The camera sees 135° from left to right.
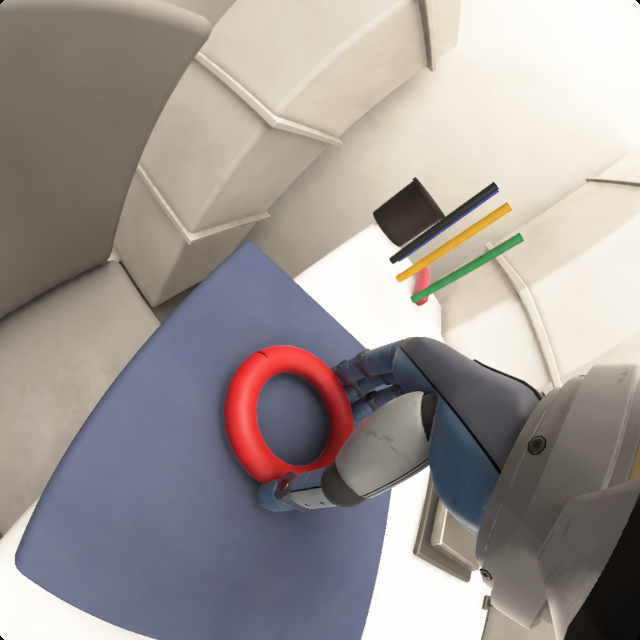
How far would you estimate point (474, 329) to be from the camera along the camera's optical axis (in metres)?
0.47

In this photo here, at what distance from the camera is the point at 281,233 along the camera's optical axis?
3.417 ft

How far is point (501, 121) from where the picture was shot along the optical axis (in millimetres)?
544

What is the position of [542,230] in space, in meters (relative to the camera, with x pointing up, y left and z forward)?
(0.227, -0.564, 0.497)

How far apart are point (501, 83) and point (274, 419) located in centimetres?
104.2

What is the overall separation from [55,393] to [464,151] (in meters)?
1.10

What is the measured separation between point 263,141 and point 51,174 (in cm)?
44.3

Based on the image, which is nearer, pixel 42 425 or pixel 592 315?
pixel 42 425

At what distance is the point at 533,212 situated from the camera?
636mm

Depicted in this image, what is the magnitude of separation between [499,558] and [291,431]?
5.07 inches

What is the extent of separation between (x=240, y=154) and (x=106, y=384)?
50.2 centimetres

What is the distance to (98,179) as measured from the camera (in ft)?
0.67

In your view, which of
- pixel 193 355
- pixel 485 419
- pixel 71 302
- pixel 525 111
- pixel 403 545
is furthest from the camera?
pixel 525 111

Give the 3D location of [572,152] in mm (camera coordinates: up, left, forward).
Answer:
(536, -808, 471)

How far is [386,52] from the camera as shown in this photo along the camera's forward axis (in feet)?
1.21

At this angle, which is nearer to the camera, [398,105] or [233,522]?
[233,522]

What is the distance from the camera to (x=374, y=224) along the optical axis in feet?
1.83

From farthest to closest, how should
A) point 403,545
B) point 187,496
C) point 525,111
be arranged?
point 525,111, point 403,545, point 187,496

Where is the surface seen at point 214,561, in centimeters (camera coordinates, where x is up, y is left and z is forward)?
(-10.6, 4.6, 7.9)

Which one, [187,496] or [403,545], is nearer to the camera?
[187,496]

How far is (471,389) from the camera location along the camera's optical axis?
63mm

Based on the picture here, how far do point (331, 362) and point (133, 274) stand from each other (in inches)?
38.59

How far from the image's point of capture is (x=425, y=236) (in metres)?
0.29
